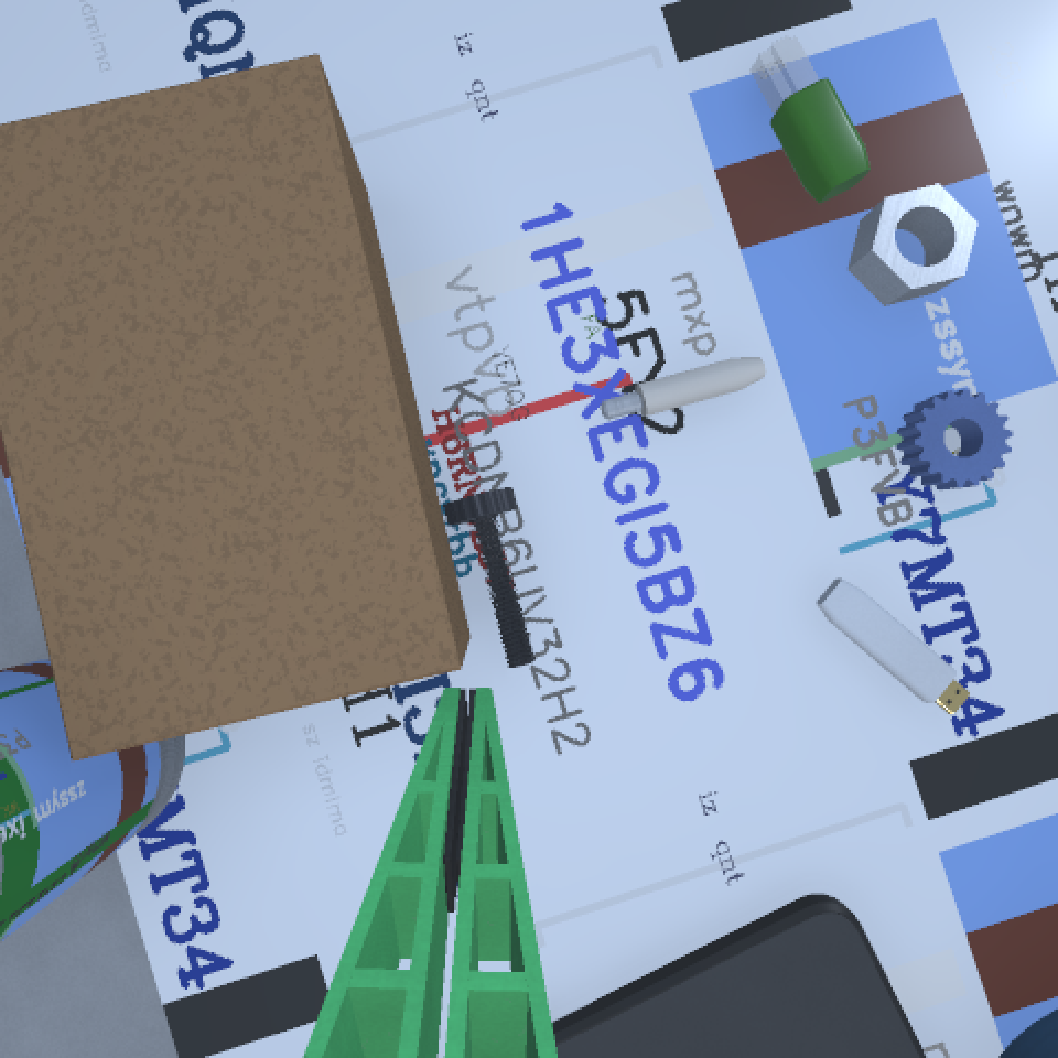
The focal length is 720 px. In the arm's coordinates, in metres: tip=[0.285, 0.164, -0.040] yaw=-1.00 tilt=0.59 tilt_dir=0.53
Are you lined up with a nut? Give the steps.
Nut: at (931, 230)
Where the gripper would land: (475, 677)
Offset right in the image ≈ 0.124 m
Offset up in the image ≈ 0.126 m
Image right, in the arm's axes = (cos(yaw), sin(yaw)) = (cos(-1.00), sin(-1.00)) = (0.540, -0.841)
Image up, in the arm's axes = (-sin(yaw), cos(yaw)) = (0.841, 0.540)
Move = offset right × image right + offset up × image up = 0.124 × (0.540, -0.841) + 0.126 × (0.841, 0.540) = (0.173, -0.036) m
Target = tip + move = (0.285, 0.164) + (0.173, -0.036) = (0.458, 0.128) m
Distance to move = √(0.173² + (-0.036)²) = 0.177 m
Lined up (within 0.02 m)? 0.177 ≥ 0.02, so no
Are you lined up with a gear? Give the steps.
Gear: at (970, 430)
Where the gripper would land: (475, 677)
Offset right in the image ≈ 0.136 m
Offset up in the image ≈ 0.071 m
Image right, in the arm's axes = (cos(yaw), sin(yaw)) = (cos(-1.00), sin(-1.00)) = (0.540, -0.841)
Image up, in the arm's axes = (-sin(yaw), cos(yaw)) = (0.841, 0.540)
Move = offset right × image right + offset up × image up = 0.136 × (0.540, -0.841) + 0.071 × (0.841, 0.540) = (0.133, -0.076) m
Target = tip + move = (0.285, 0.164) + (0.133, -0.076) = (0.418, 0.088) m
Distance to move = √(0.133² + (-0.076)²) = 0.153 m
Lined up (within 0.02 m)? 0.153 ≥ 0.02, so no
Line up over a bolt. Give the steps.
Bolt: at (497, 567)
Where the gripper would land: (475, 677)
Offset right in the image ≈ 0.006 m
Offset up in the image ≈ 0.031 m
Image right, in the arm's axes = (cos(yaw), sin(yaw)) = (cos(-1.00), sin(-1.00)) = (0.540, -0.841)
Image up, in the arm's axes = (-sin(yaw), cos(yaw)) = (0.841, 0.540)
Move = offset right × image right + offset up × image up = 0.006 × (0.540, -0.841) + 0.031 × (0.841, 0.540) = (0.029, 0.012) m
Target = tip + move = (0.285, 0.164) + (0.029, 0.012) = (0.314, 0.176) m
Distance to move = √(0.029² + 0.012²) = 0.031 m
Lined up before the move (within 0.02 m)? 0.031 ≥ 0.02, so no
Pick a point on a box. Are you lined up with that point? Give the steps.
Box: at (203, 406)
Where the gripper would land: (475, 677)
Offset right in the image ≈ -0.054 m
Offset up in the image ≈ 0.063 m
Image right, in the arm's axes = (cos(yaw), sin(yaw)) = (cos(-1.00), sin(-1.00)) = (0.540, -0.841)
Image up, in the arm's axes = (-sin(yaw), cos(yaw)) = (0.841, 0.540)
Move = offset right × image right + offset up × image up = -0.054 × (0.540, -0.841) + 0.063 × (0.841, 0.540) = (0.024, 0.079) m
Target = tip + move = (0.285, 0.164) + (0.024, 0.079) = (0.309, 0.243) m
Distance to move = √(0.024² + 0.079²) = 0.083 m
Lined up (within 0.02 m)? 0.083 ≥ 0.02, so no
